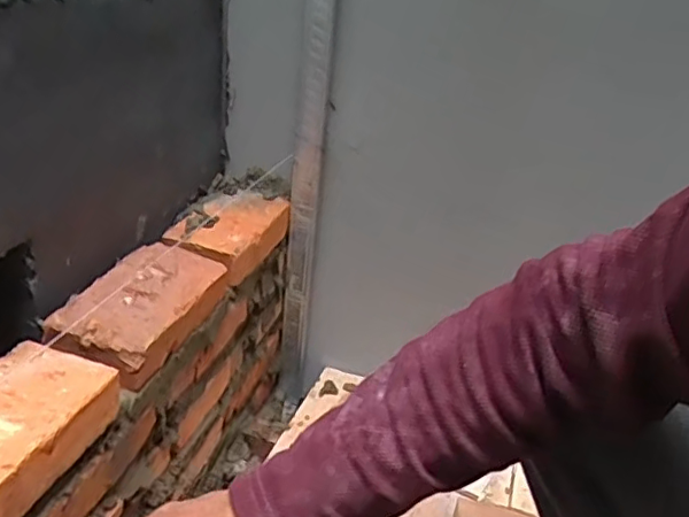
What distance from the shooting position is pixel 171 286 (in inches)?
26.17

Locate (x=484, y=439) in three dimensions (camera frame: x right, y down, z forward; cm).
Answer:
(7.8, 10.0, 36.8)

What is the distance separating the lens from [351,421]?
0.385 metres

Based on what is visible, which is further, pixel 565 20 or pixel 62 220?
pixel 565 20

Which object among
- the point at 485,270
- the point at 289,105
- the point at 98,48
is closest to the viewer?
the point at 98,48

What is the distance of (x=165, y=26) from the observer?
2.311 ft

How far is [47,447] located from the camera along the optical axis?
18.15 inches

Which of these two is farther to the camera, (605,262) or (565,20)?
(565,20)

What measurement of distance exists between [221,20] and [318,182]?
0.232m

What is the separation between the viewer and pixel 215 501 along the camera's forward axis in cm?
39.4

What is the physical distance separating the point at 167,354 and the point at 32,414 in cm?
16.3

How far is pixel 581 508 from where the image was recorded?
45.5cm

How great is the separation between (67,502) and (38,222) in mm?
234

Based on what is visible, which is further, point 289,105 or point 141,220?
point 289,105

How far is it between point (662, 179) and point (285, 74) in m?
0.606

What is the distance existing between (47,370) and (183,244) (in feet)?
0.823

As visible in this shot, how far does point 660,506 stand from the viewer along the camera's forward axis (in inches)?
15.74

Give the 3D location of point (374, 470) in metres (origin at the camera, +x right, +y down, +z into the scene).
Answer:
(0.017, 0.119, 0.372)

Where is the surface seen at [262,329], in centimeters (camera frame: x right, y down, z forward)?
(-11.2, 9.6, 90.2)

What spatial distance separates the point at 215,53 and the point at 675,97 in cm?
56.7

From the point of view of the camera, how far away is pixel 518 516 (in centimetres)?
74.4

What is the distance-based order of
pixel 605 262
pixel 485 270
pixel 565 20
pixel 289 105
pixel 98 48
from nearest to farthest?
pixel 605 262
pixel 98 48
pixel 565 20
pixel 289 105
pixel 485 270

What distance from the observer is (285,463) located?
0.391 metres
